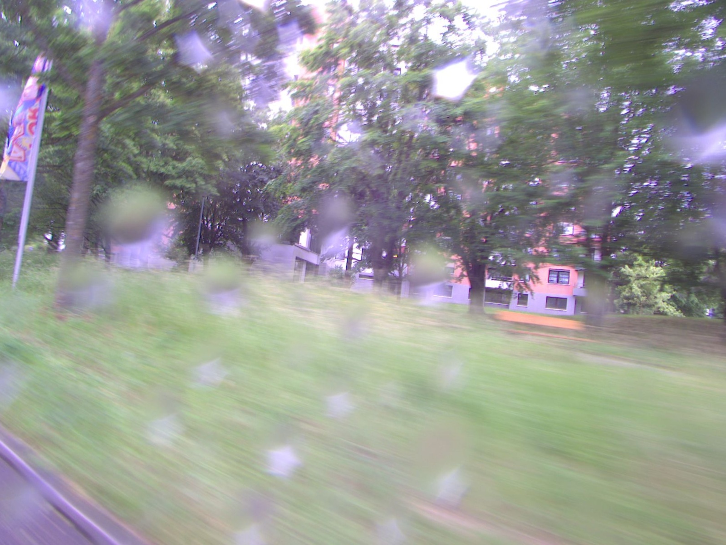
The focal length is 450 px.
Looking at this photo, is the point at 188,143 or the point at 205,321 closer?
the point at 205,321

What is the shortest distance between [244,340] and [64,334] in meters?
2.52

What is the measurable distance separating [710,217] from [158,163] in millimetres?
21357

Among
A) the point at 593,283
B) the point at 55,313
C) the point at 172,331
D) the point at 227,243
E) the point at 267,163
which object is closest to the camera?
the point at 172,331

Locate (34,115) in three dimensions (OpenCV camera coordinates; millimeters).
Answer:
(-8509, -3900, 11693)

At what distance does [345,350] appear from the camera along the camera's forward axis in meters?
5.67

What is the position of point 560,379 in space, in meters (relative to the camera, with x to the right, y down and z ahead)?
(2.19, 1.14, 4.95)

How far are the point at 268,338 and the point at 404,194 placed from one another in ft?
44.2

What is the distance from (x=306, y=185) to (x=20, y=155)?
34.9 feet

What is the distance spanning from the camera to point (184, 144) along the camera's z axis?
7602mm

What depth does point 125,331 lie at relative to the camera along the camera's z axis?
23.7ft

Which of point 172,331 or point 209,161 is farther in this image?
point 209,161

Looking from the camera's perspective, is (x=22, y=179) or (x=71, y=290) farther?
(x=22, y=179)

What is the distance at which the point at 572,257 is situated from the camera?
14182 mm

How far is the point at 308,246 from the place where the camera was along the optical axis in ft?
156

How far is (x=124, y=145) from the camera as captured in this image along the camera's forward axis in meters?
15.4

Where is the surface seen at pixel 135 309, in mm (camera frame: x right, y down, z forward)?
(-4068, 627, 7975)

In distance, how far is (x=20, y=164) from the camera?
37.9ft

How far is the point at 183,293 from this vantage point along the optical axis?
8.49 metres

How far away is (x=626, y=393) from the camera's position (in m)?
4.28

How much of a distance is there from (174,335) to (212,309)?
0.70 m

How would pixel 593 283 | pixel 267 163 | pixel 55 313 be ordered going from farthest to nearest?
pixel 593 283, pixel 267 163, pixel 55 313

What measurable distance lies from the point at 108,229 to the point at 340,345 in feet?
89.2
